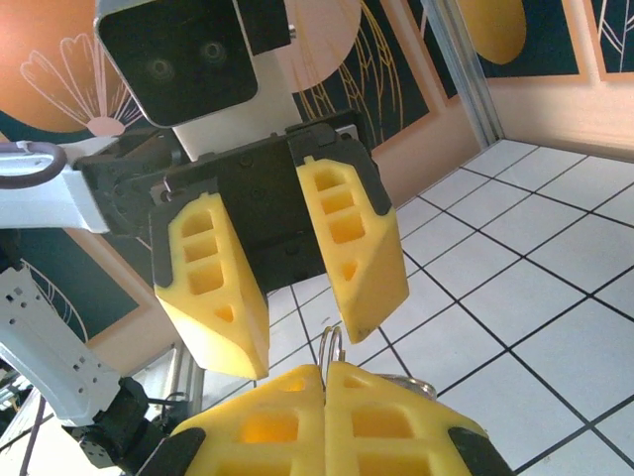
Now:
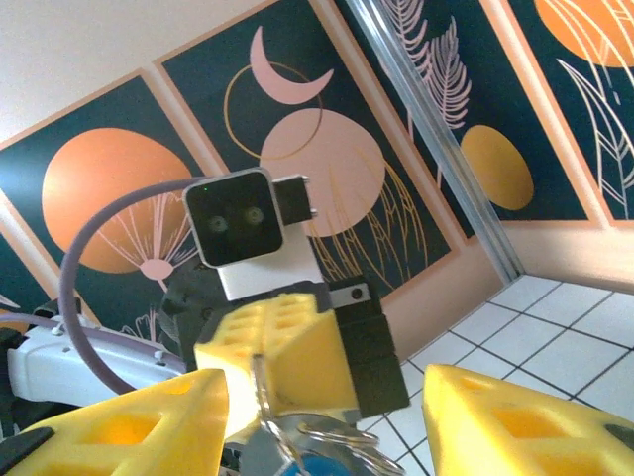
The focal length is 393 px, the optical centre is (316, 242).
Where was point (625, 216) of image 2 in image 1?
[619, 68]
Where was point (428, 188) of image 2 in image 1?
[410, 37]
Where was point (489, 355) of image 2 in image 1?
[453, 219]
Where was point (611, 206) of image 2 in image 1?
[606, 56]
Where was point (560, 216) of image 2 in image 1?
[549, 70]
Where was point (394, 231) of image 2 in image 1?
[369, 88]
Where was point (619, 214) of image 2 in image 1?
[613, 66]
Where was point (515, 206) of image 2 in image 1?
[504, 59]
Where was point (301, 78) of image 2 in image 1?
out of view
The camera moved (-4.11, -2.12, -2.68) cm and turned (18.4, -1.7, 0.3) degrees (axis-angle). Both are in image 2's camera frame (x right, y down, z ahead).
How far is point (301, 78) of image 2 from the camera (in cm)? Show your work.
In image 1: out of view, so can't triangulate
Estimated depth ≈ 76.2 cm
